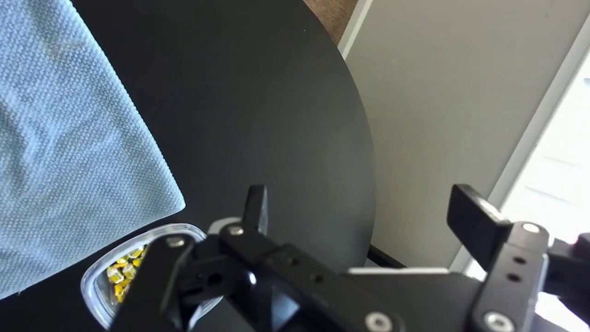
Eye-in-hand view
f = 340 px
the spot at pixel (x=309, y=100) depth value - 55.3 centimetres
viewer distance to the spot at pixel (x=97, y=169) - 43.5 centimetres
closer to viewer the spot at pixel (x=212, y=79) vs the spot at pixel (x=241, y=190) - The spot at pixel (x=212, y=79)
straight-line distance the spot at pixel (x=334, y=220) to the spot at pixel (x=241, y=190) - 21.1 centimetres
the spot at pixel (x=334, y=220) vs the spot at pixel (x=137, y=307) farther - The spot at pixel (x=334, y=220)
the spot at pixel (x=97, y=169) → the spot at pixel (x=212, y=79) length - 18.9 centimetres
